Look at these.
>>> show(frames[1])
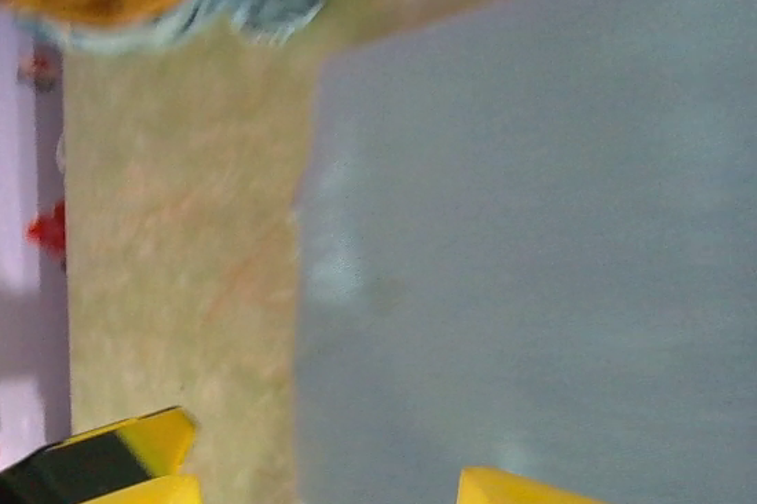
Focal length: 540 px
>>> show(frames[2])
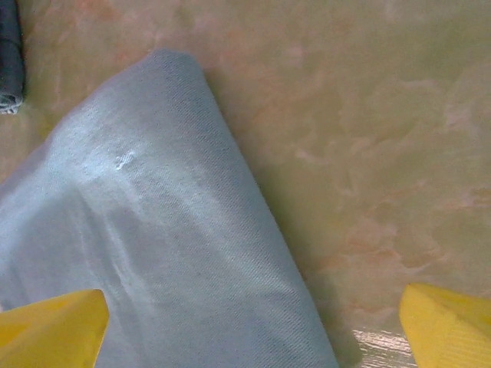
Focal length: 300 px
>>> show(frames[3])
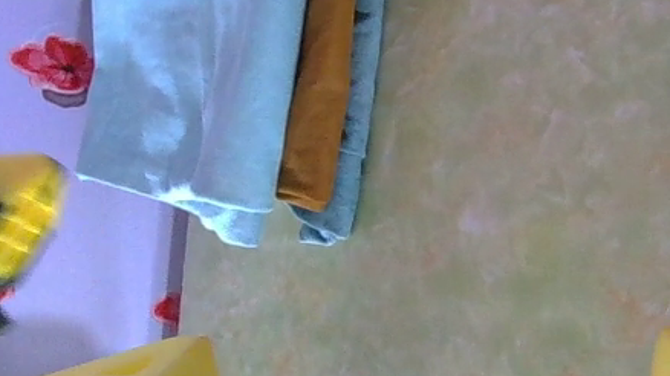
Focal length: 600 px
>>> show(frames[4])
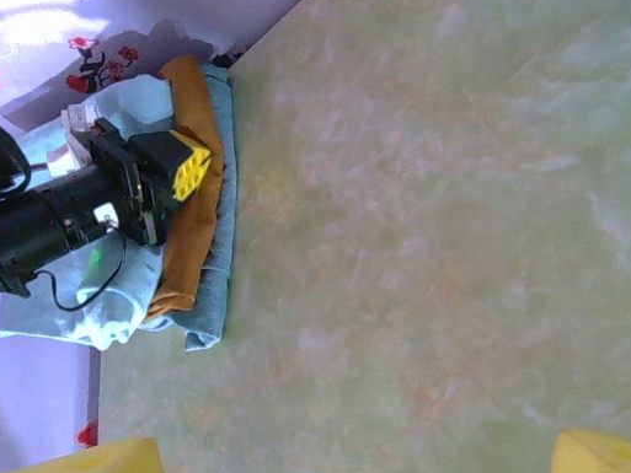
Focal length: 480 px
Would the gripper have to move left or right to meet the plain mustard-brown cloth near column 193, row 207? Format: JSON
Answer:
{"answer": "left"}
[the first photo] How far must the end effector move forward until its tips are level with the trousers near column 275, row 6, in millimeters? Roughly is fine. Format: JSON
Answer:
{"answer_mm": 301}
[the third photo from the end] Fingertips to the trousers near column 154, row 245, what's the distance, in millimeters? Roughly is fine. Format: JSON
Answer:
{"answer_mm": 125}
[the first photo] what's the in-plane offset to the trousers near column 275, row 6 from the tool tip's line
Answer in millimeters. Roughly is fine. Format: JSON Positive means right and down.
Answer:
{"right_mm": -29, "down_mm": -92}
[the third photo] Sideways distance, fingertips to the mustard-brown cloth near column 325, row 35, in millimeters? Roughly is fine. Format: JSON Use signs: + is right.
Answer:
{"right_mm": -75}
